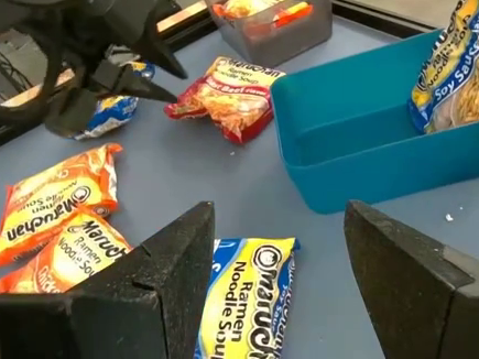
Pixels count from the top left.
[request] Which has less clearance from the photo's top edge, the blue-and-yellow plastic noodle packet at pixel <116, 111> or the orange packet at pixel <76, 183>?
[reply] the blue-and-yellow plastic noodle packet
[request] Turning the image 90 degrees clockwise, in which half would the blue bin at pixel <358, 155> land, bottom or top?
[reply] bottom
[request] If the gripper pulled the blue-and-yellow plastic noodle packet at pixel <116, 111> sideways toward itself, which way would the blue-and-yellow plastic noodle packet at pixel <116, 111> slide, left or right, from the camera's view?
[reply] right
